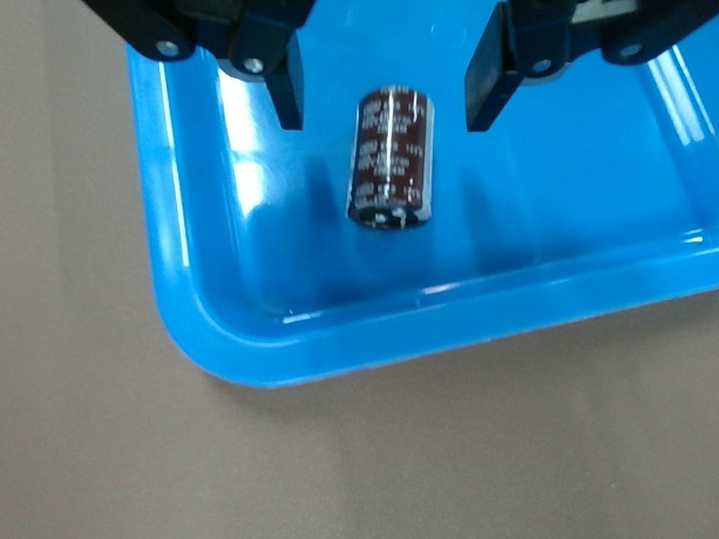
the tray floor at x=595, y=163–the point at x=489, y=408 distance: 11.3 cm
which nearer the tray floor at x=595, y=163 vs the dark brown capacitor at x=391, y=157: The dark brown capacitor
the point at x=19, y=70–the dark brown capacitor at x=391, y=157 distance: 16.2 cm
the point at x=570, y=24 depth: 9.2 cm
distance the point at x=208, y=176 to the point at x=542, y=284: 12.4 cm
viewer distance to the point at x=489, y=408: 17.0 cm
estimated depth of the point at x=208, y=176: 16.9 cm
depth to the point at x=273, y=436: 16.1 cm
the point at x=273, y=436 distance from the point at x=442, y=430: 6.1 cm
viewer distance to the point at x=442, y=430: 16.6 cm
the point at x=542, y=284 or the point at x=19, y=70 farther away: The point at x=19, y=70
